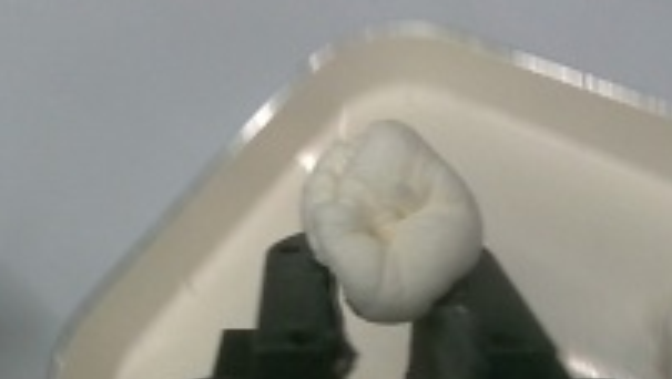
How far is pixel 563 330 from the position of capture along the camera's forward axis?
0.556ft

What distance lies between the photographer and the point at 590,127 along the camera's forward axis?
192mm

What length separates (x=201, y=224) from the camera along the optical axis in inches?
7.98

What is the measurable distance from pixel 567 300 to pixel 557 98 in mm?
55

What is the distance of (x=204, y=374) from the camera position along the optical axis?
18.5 centimetres

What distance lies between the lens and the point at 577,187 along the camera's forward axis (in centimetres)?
19.1

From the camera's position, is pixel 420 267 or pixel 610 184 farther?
pixel 610 184

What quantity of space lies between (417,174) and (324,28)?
167mm

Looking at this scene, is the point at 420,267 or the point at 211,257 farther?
the point at 211,257

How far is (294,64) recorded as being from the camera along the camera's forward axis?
0.248 m

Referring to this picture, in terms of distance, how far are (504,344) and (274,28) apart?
20.1 cm

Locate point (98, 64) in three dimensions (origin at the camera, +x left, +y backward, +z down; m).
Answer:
(0.090, -0.275, -0.047)

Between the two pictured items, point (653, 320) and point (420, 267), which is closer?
point (420, 267)

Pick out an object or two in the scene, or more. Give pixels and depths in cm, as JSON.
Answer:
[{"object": "lumps", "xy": [394, 217], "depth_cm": 9.4}]

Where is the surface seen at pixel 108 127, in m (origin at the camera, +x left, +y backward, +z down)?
(0.080, -0.253, -0.021)

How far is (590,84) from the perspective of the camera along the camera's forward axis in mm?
188

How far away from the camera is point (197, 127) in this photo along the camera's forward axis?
0.241m

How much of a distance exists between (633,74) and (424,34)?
60mm
